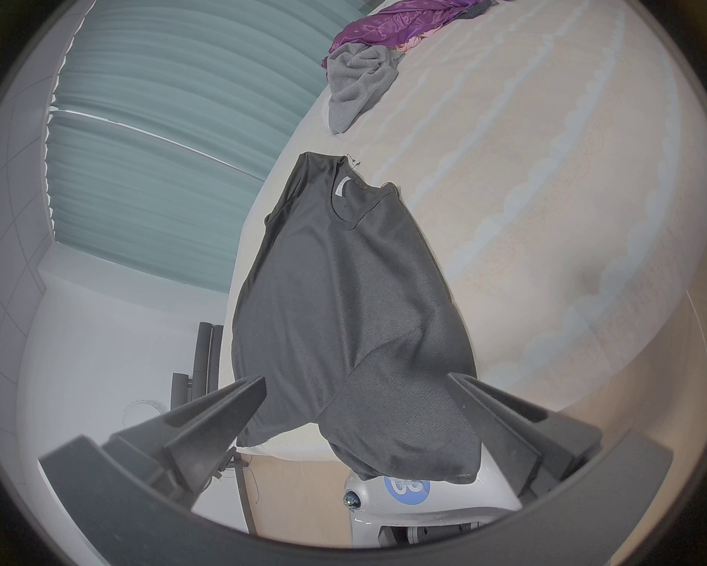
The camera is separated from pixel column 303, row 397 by 21.4cm.
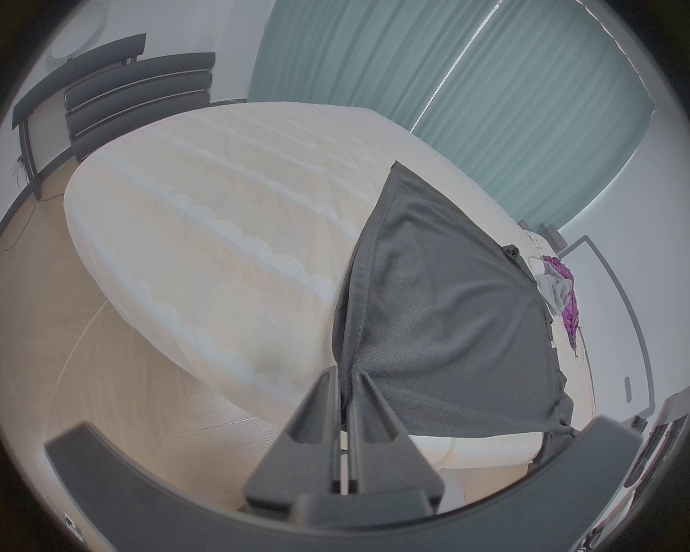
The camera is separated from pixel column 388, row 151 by 42.8cm.
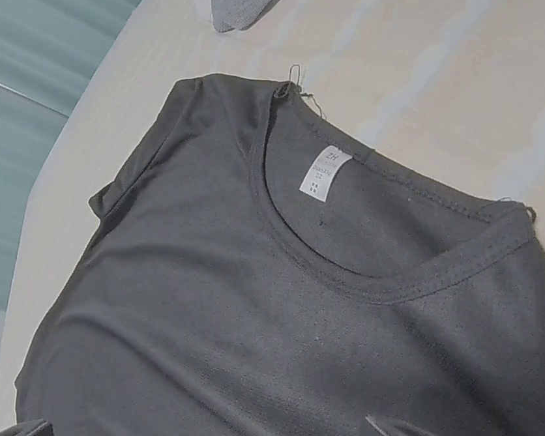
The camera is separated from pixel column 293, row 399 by 15.0cm.
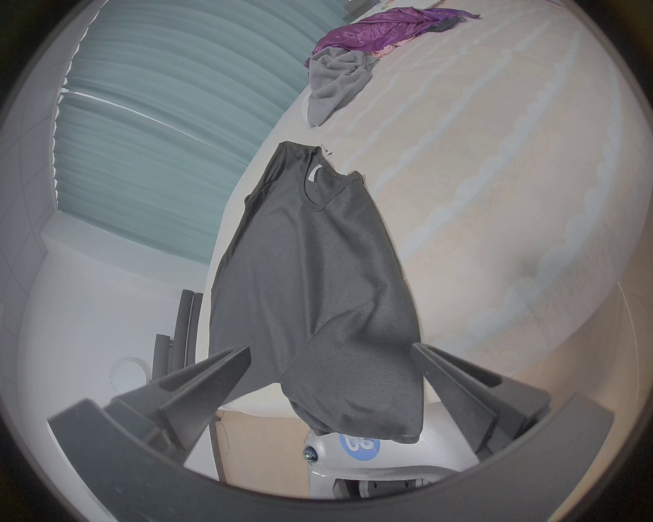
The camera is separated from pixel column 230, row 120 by 109.4cm.
